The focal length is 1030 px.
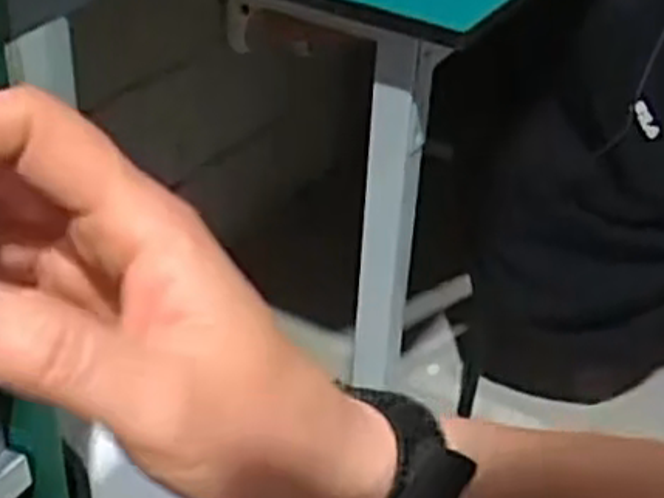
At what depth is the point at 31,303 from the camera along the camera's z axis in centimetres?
22.5

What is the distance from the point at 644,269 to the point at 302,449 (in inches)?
39.73

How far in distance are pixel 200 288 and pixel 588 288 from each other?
106.1cm

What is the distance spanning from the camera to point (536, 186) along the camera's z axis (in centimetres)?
131.1

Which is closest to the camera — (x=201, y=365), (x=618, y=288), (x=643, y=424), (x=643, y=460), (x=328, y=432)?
(x=201, y=365)

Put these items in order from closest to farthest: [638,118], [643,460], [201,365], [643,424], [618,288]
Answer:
[201,365] < [643,460] < [638,118] < [618,288] < [643,424]

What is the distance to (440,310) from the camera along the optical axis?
1.618 meters

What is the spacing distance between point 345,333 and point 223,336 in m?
1.379

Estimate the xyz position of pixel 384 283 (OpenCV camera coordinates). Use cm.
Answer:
(7.3, 4.8, 141.9)

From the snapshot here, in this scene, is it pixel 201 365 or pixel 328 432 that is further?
pixel 328 432

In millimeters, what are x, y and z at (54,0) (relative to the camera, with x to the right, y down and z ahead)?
(-191, -171, 725)

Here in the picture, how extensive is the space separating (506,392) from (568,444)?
1160mm

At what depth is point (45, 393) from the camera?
0.226m

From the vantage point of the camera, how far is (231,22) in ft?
5.574

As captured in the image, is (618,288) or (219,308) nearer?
(219,308)

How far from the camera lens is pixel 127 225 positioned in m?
0.250

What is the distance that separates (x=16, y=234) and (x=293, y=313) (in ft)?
4.353

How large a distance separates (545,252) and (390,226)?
203mm

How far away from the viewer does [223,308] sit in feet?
0.823

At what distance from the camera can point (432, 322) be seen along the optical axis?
5.327 feet

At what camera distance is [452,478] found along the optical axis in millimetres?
295

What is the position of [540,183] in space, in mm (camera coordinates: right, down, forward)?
(267, -84, 1307)

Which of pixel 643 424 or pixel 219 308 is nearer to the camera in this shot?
pixel 219 308
